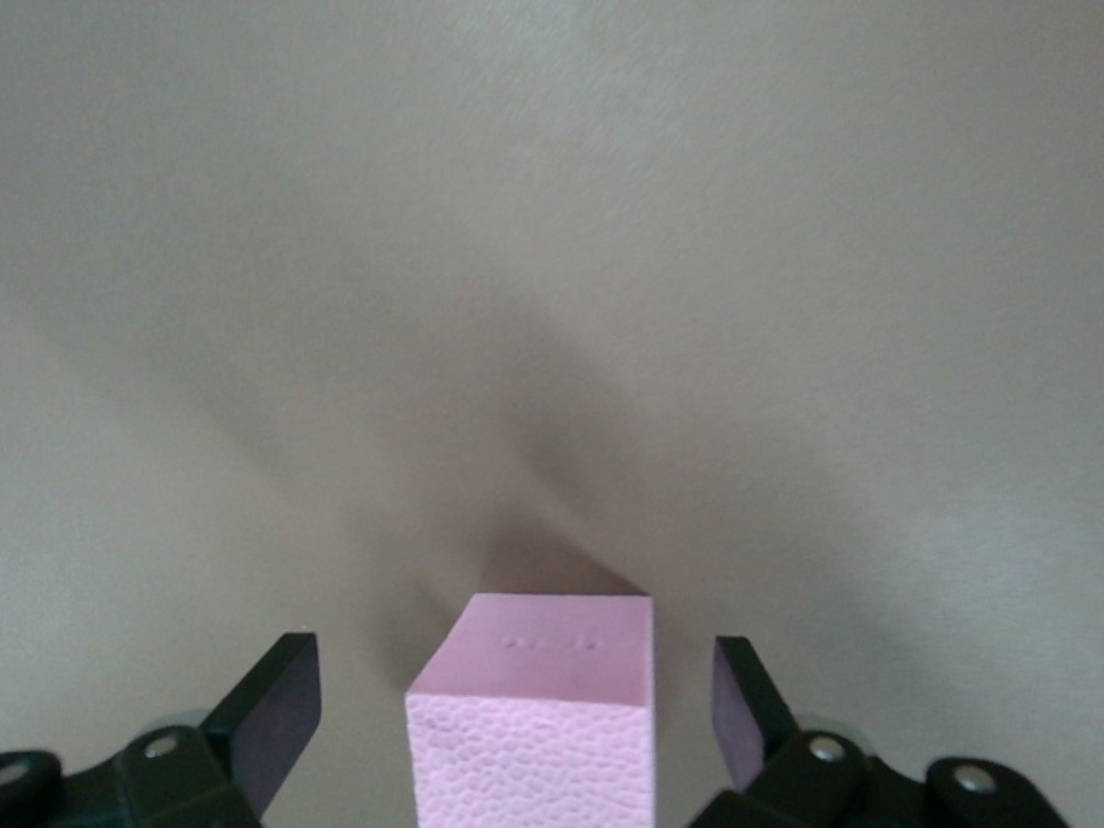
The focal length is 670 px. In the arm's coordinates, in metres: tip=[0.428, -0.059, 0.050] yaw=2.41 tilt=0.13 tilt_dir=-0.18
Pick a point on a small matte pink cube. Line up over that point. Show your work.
Small matte pink cube: at (530, 711)
Where the gripper would land: (543, 589)
Error right in the image ≈ 0.004 m
Error up in the image ≈ -0.007 m
Image right, in the arm's axes = (cos(yaw), sin(yaw)) = (cos(2.41), sin(2.41)) = (-0.744, 0.668)
Image up, in the arm's axes = (-sin(yaw), cos(yaw)) = (-0.668, -0.744)
Move = error right × image right + error up × image up = 0.004 × (-0.744, 0.668) + (-0.007) × (-0.668, -0.744) = (0.002, 0.008) m
Goal = tip + move = (0.428, -0.059) + (0.002, 0.008) = (0.430, -0.051) m
Distance to move = √(0.002² + 0.008²) = 0.008 m
Lined up to begin with (within 0.02 m)? 0.008 < 0.02, so yes
